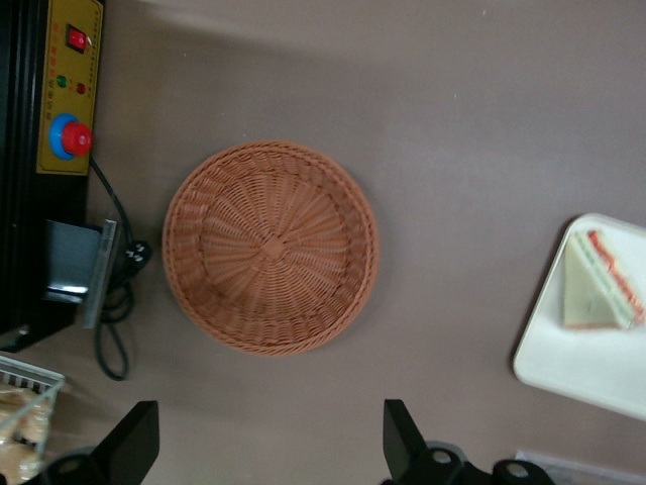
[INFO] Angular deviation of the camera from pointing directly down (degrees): 8
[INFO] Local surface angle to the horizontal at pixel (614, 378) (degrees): 1
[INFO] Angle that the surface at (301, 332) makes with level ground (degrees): 46
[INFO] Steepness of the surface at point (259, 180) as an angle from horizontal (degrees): 11
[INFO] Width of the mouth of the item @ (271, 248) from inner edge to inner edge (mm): 268
